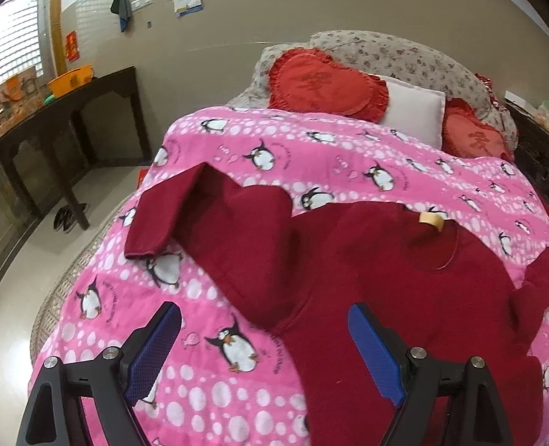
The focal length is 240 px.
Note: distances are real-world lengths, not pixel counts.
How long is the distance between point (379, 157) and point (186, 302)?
1.190 ft

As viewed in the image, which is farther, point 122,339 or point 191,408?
point 122,339

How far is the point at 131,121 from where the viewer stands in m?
1.41

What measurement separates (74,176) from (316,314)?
7.707ft

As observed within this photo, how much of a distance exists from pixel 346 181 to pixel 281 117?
20.4 centimetres

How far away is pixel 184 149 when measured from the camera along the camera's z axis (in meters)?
0.38

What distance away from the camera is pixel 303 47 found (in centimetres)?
79.0

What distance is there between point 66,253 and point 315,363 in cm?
148.5

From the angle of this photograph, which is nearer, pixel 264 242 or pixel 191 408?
pixel 191 408

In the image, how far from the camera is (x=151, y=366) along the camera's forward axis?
2.65 inches

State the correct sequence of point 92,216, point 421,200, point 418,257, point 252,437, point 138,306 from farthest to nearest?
point 92,216 > point 421,200 > point 418,257 > point 138,306 > point 252,437

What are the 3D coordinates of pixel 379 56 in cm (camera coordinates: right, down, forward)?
(42.8, -68.1, 71.1)

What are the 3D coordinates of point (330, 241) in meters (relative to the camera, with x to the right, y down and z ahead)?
(0.066, 0.021, 0.270)

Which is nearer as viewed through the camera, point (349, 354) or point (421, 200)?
point (349, 354)

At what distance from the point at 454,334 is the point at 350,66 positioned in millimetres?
948

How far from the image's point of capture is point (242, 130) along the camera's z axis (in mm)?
381

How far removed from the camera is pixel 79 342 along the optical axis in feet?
0.54

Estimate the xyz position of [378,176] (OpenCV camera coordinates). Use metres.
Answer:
(0.164, -0.075, 0.342)

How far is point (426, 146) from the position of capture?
467mm

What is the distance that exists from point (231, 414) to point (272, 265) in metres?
0.15

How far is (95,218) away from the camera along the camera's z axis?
3.903 feet

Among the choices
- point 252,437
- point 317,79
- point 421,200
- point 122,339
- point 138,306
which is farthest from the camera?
point 317,79

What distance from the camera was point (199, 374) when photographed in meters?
0.18
